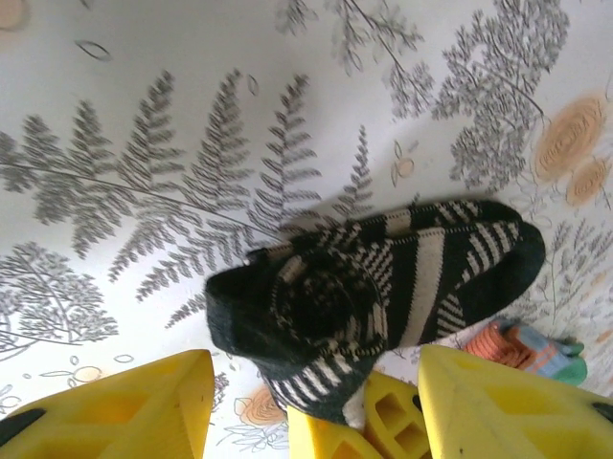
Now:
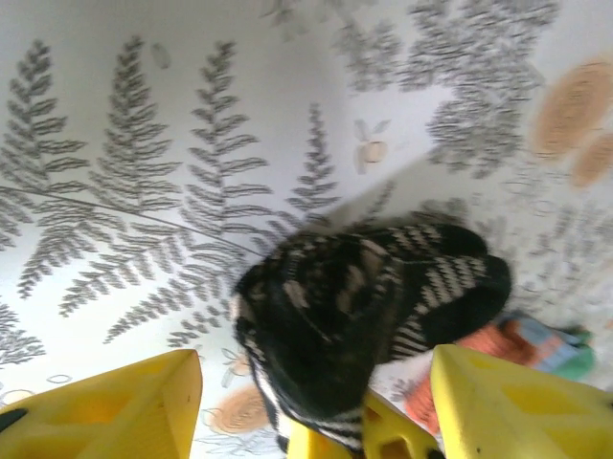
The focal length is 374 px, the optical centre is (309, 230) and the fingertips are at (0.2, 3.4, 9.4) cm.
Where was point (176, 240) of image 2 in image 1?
[240, 236]
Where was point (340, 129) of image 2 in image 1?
[381, 148]
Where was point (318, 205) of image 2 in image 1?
[356, 211]
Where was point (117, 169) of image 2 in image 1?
[205, 174]
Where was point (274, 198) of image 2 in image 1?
[322, 204]
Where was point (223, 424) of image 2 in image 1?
[251, 414]
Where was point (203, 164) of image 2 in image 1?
[271, 173]
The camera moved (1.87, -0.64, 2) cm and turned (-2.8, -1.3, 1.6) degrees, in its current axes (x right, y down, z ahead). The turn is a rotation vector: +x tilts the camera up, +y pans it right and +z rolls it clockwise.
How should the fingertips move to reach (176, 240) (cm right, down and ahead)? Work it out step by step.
Same point in image 1: (240, 236)
Lens distortion: small
Without the rotation = (240, 236) rotated by (2.8, 1.3, -1.6) degrees = (249, 220)
Disparity in x = 249 - 176 = 73 px
Pixels from centre = 249 - 309 = -60 px
Depth = (focal length * move right - pixels from centre * move ahead) / disparity = (374 * 1.87 - (-60) * 2) / 73 = (699.38 - (-120)) / 73 = 819.38 / 73 = 11.2 cm
Right of the camera = (x - centre x) * depth / focal length = (176 - 309) * 11.2 / 374 = -4.0 cm
Down from the camera = (y - centre y) * depth / focal length = (240 - 230) * 11.2 / 374 = 0.3 cm
From the fingertips = (right, down, depth) - fingertips = (-4.0, 0.3, 11.2) - (0.2, 3.4, 9.4) = (-4.2, -3.1, 1.8) cm
If I closed now, would that point be between the fingertips? no
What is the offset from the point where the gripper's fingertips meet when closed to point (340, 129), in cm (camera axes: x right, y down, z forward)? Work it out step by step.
Same point in image 1: (381, 148)
Lens distortion: small
Without the rotation = (381, 148) rotated by (2.8, 1.3, -1.6) degrees = (388, 126)
Disparity in x = 388 - 340 = 48 px
Pixels from centre = 388 - 309 = 79 px
Depth = (focal length * move right - pixels from centre * move ahead) / disparity = (374 * 1.87 - 79 * 2) / 48 = (699.38 - 158) / 48 = 541.38 / 48 = 11.3 cm
Right of the camera = (x - centre x) * depth / focal length = (340 - 309) * 11.3 / 374 = 0.9 cm
Down from the camera = (y - centre y) * depth / focal length = (129 - 230) * 11.3 / 374 = -3.1 cm
From the fingertips = (right, down, depth) - fingertips = (0.9, -3.1, 11.3) - (0.2, 3.4, 9.4) = (0.7, -6.5, 1.9) cm
If I closed now, would that point be between the fingertips? no
